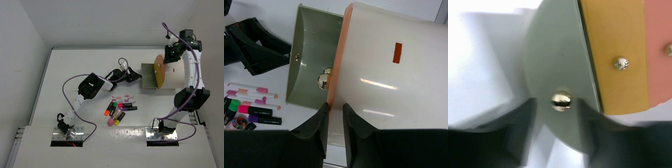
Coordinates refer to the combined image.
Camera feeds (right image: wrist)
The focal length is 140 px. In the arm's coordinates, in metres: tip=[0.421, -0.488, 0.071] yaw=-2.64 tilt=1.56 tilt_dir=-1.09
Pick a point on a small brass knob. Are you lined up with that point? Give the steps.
Small brass knob: pixel (560, 100)
Going straight down, the gripper lands at: (555, 101)
Gap right in the picture ≈ -0.002 m
Gap up in the picture ≈ -0.002 m
Picture right, in the arm's axes = (cos(yaw), sin(yaw)) = (cos(-2.64), sin(-2.64)) = (-0.877, -0.481)
Picture up, in the arm's axes = (-sin(yaw), cos(yaw)) = (0.481, -0.877)
Move = gap right × picture right + gap up × picture up = -0.002 × (-0.877, -0.481) + (-0.002) × (0.481, -0.877) = (0.001, 0.003) m
Target = tip + move = (0.421, -0.488) + (0.001, 0.003) = (0.422, -0.485) m
Distance to move = √(0.001² + 0.003²) = 0.003 m
Lined up (within 0.02 m)? 0.003 < 0.02, so yes
